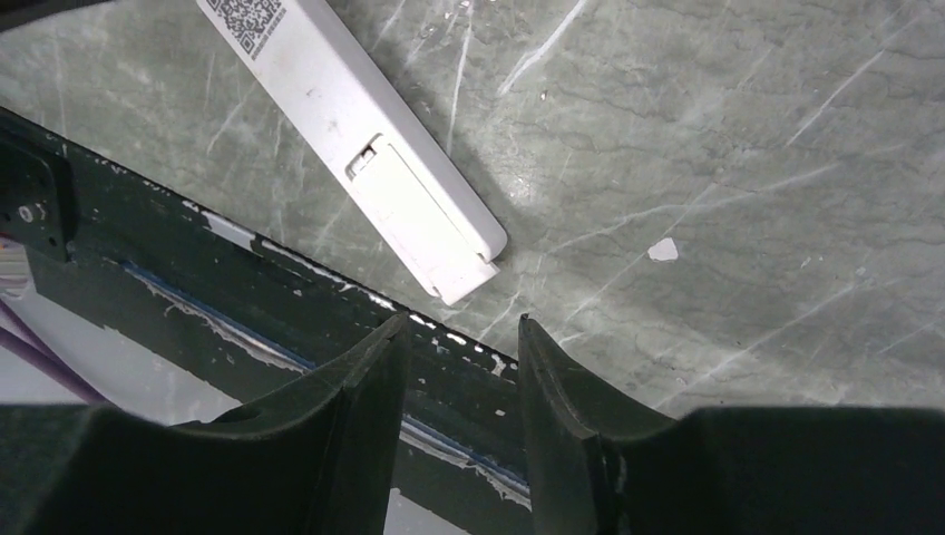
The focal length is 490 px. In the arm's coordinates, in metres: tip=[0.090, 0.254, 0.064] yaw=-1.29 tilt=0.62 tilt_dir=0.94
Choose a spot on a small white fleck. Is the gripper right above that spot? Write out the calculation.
Small white fleck: pixel (664, 253)
Going straight down, the gripper lands at: (521, 263)
Offset right in the picture ≈ 0.053 m
Offset up in the picture ≈ 0.012 m
Picture right, in the arm's axes = (cos(yaw), sin(yaw)) = (cos(-1.29), sin(-1.29)) = (0.277, -0.961)
Picture up, in the arm's axes = (-sin(yaw), cos(yaw)) = (0.961, 0.277)
Move = offset right * picture right + offset up * picture up = 0.053 * (0.277, -0.961) + 0.012 * (0.961, 0.277) = (0.026, -0.048) m
New position = tip + move = (0.090, 0.254) + (0.026, -0.048) = (0.116, 0.206) m
Distance to move = sqrt(0.026^2 + (-0.048)^2) = 0.055 m
Lined up (within 0.02 m)? 0.055 >= 0.02, so no
